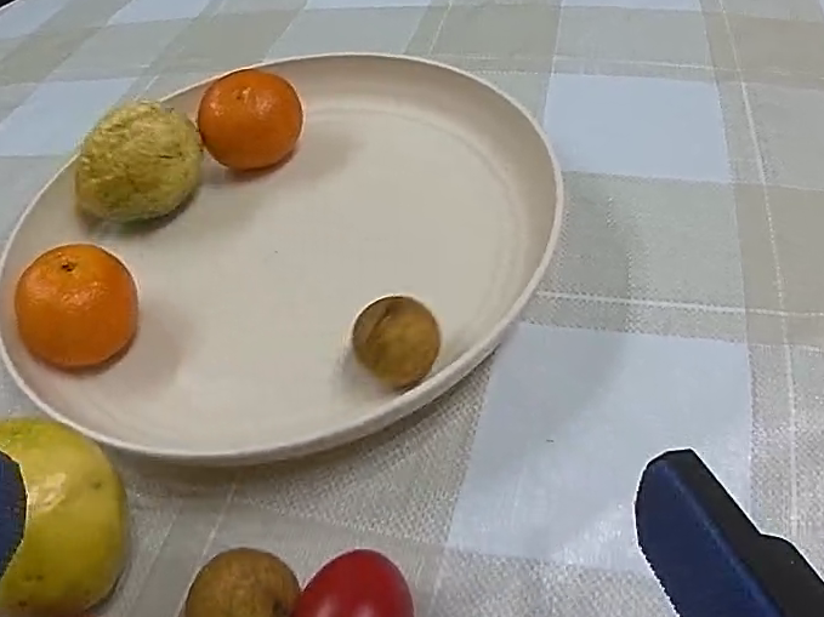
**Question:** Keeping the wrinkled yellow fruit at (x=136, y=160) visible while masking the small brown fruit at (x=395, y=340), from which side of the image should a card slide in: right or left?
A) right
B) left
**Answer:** A) right

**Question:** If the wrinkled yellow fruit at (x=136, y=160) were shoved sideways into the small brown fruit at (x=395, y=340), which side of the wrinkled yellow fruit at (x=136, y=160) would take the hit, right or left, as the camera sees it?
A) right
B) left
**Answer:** A) right

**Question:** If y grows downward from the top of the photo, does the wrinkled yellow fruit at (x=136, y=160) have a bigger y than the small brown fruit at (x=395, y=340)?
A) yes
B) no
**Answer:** B) no

